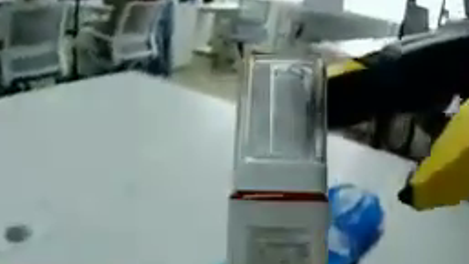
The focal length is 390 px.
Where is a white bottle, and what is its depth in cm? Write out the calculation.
Position in the image: (278, 215)
Endpoints: (227, 251), (325, 255)
Apparent size = √((325 - 227)² + (255 - 251)²) = 98 px
Real size ≈ 2.5 cm
Distance = focal length × real size / apparent size = 390 × 2.5 / 98 = 9.9 cm
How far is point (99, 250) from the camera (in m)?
0.433
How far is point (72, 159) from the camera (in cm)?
63.2
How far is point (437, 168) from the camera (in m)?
0.088
